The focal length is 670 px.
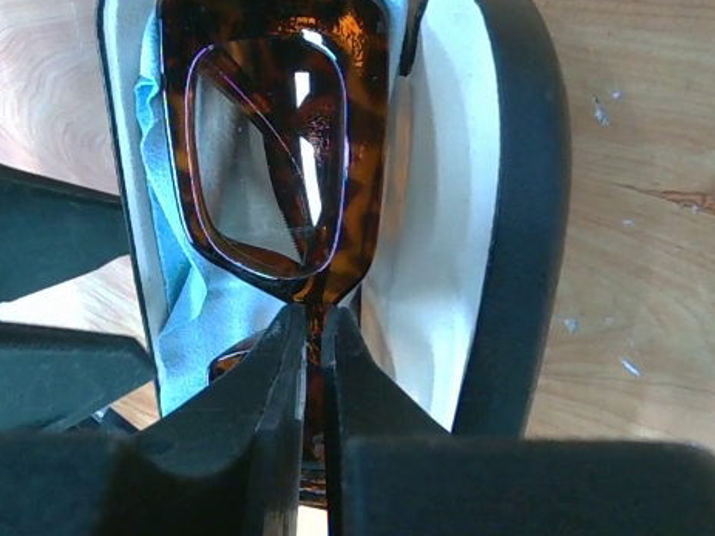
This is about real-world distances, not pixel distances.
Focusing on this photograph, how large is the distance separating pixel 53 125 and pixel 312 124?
18.2 centimetres

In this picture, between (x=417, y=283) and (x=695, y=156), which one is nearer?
(x=695, y=156)

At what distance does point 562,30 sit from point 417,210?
0.04 metres

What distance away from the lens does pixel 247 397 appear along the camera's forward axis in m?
0.09

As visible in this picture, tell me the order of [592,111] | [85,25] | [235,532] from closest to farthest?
[235,532]
[592,111]
[85,25]

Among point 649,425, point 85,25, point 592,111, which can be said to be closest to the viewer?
point 592,111

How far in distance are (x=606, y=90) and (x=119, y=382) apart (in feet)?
0.40

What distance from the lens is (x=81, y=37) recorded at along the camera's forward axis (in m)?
0.22

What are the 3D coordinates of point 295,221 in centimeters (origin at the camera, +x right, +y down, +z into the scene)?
(-1.3, -1.0, 13.8)

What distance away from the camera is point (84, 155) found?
0.846 ft

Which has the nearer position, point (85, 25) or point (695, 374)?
point (695, 374)

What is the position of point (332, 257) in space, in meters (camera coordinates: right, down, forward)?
(-0.005, -0.002, 0.139)

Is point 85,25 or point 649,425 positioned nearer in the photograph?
point 649,425

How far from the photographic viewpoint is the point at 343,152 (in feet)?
0.42

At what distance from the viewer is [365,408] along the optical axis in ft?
0.29

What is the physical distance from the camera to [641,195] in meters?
0.12

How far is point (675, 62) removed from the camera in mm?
105

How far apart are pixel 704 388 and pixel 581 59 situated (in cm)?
6.6

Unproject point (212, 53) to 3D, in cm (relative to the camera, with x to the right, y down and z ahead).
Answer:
(-2.7, -4.0, 12.2)

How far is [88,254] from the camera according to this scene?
0.20 m

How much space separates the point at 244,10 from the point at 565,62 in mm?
58

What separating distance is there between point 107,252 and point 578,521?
18.7cm

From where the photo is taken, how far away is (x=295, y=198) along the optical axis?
13.5 cm
